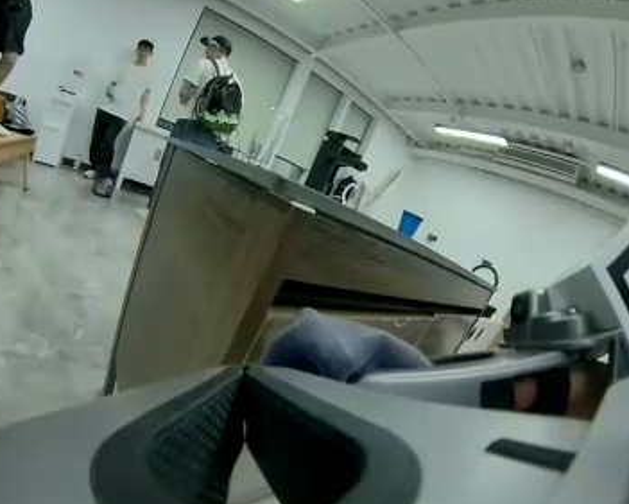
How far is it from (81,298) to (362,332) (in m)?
1.23

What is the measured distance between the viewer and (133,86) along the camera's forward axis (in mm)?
2221

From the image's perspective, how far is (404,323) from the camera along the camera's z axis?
15.30 inches

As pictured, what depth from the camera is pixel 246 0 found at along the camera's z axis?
2.61 metres

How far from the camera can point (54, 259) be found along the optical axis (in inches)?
37.03

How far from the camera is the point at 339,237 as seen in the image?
21.4 cm

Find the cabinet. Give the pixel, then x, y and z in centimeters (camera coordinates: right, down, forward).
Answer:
(198, 275), at (-11.9, 2.6, 26.2)

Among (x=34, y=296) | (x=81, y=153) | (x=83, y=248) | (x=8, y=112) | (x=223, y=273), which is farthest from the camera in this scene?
(x=81, y=153)

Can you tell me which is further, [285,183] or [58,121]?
[58,121]

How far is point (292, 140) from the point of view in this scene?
13.716 feet

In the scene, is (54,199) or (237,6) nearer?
(54,199)

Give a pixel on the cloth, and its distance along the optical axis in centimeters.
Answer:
[348, 350], 13.0 centimeters

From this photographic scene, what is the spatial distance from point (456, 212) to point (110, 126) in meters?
5.49

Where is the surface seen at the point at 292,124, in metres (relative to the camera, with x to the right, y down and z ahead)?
(-0.271, -2.010, 4.054)

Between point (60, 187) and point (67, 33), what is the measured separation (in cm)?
196.2

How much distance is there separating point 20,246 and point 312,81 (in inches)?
171.73

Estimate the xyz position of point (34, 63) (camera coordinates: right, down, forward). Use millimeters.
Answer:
(-2937, -2152, 1545)

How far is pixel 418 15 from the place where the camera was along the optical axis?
7.382ft

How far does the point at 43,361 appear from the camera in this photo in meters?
0.53
